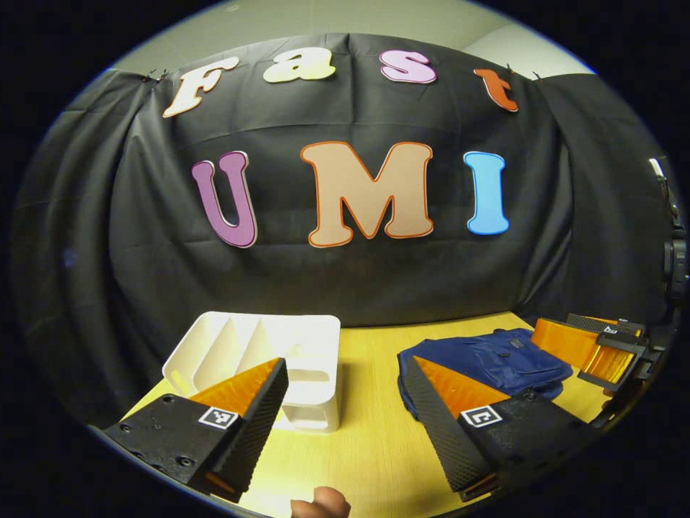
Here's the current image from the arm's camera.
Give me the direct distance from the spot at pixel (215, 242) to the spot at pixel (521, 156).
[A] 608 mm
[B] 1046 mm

B

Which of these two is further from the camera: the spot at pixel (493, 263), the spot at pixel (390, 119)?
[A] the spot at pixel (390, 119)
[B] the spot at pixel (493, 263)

B

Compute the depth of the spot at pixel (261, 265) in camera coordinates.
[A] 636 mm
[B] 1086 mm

A

